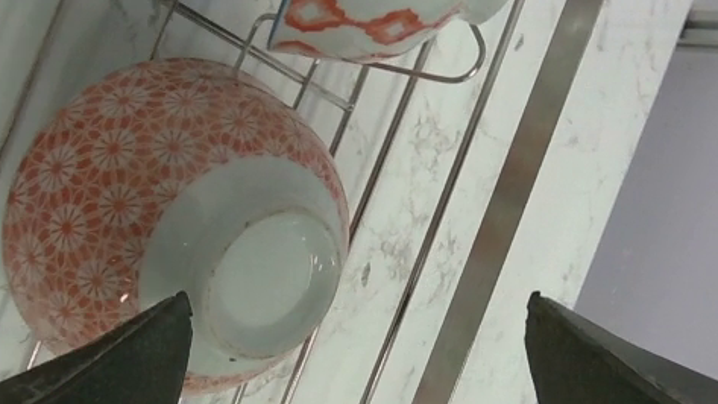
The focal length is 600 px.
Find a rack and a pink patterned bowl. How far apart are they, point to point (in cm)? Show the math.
Rack: at (225, 34), depth ~ 23.0 cm
Pink patterned bowl: at (175, 181), depth ~ 15.7 cm
Difference across the image ~ 6.3 cm
Depth difference = 23.0 - 15.7 = 7.3 cm
Total distance = sqrt(difference across the image**2 + depth difference**2) = sqrt(6.3**2 + 7.3**2) = 9.6 cm
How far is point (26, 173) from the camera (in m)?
0.165
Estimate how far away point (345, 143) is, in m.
0.289
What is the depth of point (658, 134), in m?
0.588
